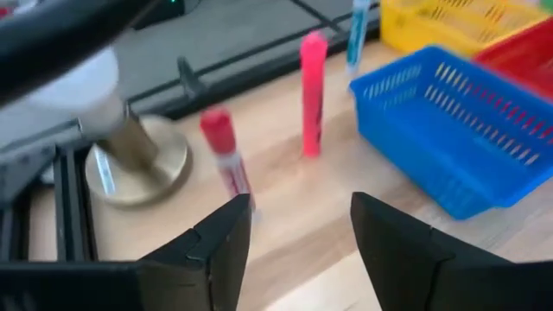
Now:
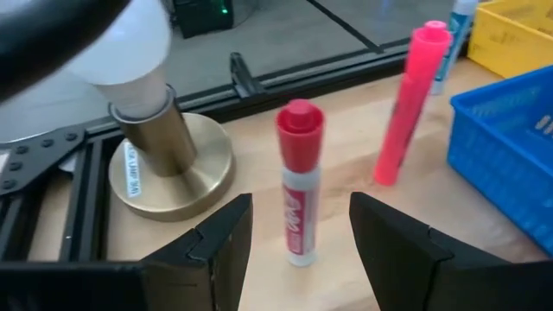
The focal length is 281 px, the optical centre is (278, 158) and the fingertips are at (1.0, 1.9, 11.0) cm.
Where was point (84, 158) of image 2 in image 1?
[60, 168]
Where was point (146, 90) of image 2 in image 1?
[105, 108]
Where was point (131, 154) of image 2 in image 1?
[101, 158]
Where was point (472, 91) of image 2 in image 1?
[364, 75]
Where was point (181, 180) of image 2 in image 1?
[148, 174]
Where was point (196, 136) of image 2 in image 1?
[155, 136]
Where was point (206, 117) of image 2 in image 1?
[161, 117]
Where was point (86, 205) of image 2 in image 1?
[71, 206]
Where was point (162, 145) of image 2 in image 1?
[126, 148]
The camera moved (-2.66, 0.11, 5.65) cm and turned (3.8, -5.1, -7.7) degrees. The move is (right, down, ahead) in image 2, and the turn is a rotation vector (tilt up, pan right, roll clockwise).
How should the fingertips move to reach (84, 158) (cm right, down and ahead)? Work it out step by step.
Same point in image 1: (60, 168)
Lens distortion: small, but the shift is too small to rely on once the turn is undone
Depth ≈ 23.1 cm
Right of the camera ≈ -16.2 cm
Down from the camera ≈ 0.0 cm
From the fingertips = (right, down, depth) - fingertips = (-16.2, 0.0, 23.1) - (1.0, 1.9, 11.0) = (-17.2, -1.9, 12.1) cm
Between the fingers? no
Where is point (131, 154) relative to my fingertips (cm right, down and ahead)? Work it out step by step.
Same point in image 1: (101, 158)
Lens distortion: small
Corrected for the turn = (101, 158) rotated by (-3.8, 5.1, 7.7) degrees = (134, 155)
Shift in x = 134 - 131 = 3 px, too small to triangulate
Depth ≈ 22.2 cm
Right of the camera = (x - centre x) × depth / focal length = (131 - 278) × 22.2 / 281 = -11.6 cm
Down from the camera = (y - centre y) × depth / focal length = (154 - 158) × 22.2 / 281 = -0.3 cm
From the fingertips = (right, down, depth) - fingertips = (-11.6, -0.3, 22.2) - (1.0, 1.9, 11.0) = (-12.6, -2.2, 11.2) cm
Between the fingers? no
